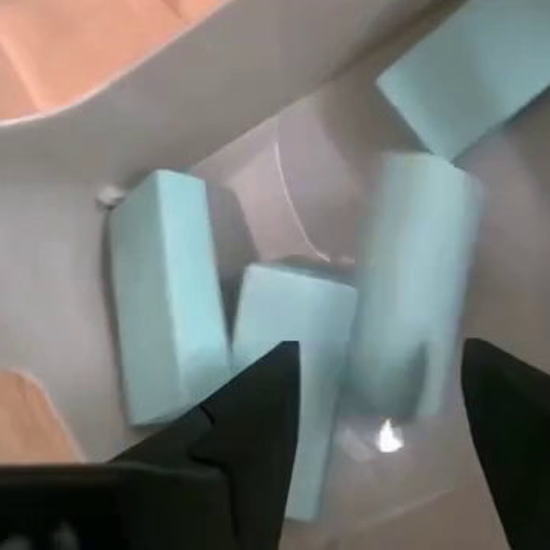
The distance separating the light blue rectangular block located at (425,219) from the fingertips is 3.3 centimeters.
